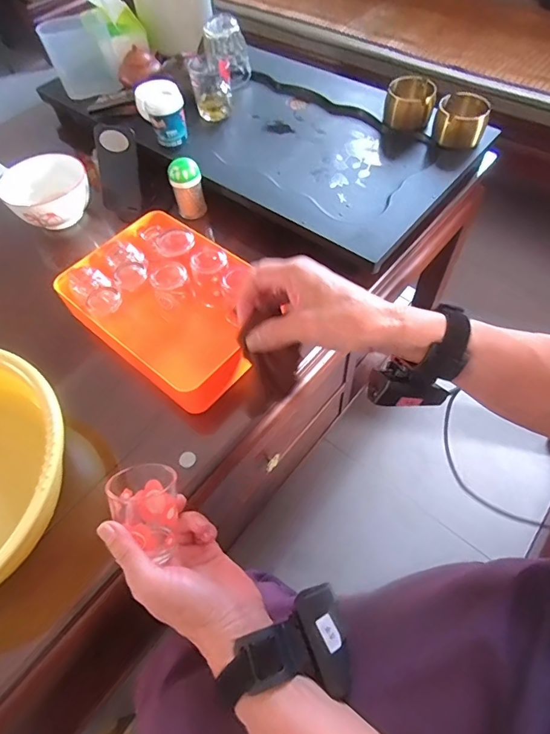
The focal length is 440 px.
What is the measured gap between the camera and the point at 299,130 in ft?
2.496

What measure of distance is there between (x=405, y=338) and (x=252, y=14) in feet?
5.006

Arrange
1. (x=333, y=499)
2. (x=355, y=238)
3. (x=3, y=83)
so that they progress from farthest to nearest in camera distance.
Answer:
(x=3, y=83) > (x=333, y=499) > (x=355, y=238)

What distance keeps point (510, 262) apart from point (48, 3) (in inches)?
92.03

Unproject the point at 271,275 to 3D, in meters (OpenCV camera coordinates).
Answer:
(-0.003, -0.076, 0.366)

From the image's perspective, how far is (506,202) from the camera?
4.323 ft

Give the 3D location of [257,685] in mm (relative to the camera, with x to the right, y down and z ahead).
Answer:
(-12, 217, 300)

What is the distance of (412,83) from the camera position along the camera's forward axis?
0.727 meters

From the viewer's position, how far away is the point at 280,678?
304 millimetres

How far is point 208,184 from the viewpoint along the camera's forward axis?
2.277 ft

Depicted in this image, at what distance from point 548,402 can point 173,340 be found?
17.93 inches

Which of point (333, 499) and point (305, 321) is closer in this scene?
point (305, 321)

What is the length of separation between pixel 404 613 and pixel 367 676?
54 mm

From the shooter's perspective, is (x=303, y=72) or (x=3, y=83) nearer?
(x=303, y=72)

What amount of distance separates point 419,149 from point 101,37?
24.00 inches

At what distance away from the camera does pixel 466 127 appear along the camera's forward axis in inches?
25.81

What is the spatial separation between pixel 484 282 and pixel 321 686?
1.254 metres

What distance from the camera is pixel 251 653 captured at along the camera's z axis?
31.0 centimetres

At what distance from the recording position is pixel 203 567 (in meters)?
0.380

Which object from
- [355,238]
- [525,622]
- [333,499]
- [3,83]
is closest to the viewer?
[525,622]

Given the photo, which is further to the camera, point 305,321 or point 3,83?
point 3,83

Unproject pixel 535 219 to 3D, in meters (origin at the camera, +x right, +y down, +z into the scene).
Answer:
(0.755, -0.429, 1.275)

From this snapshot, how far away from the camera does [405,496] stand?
0.995 meters
